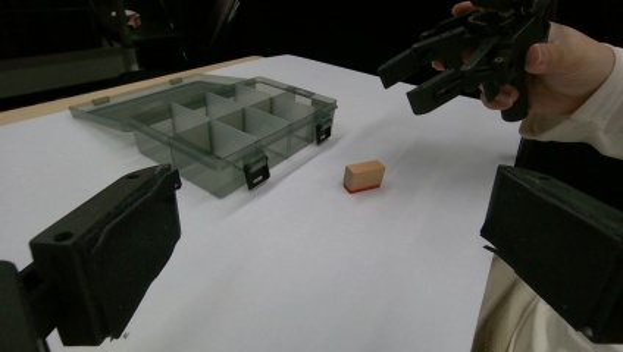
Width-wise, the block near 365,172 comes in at 26mm.
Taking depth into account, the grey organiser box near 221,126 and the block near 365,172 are 145mm apart.
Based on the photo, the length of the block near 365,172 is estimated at 39mm.
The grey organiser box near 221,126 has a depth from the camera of 308mm.
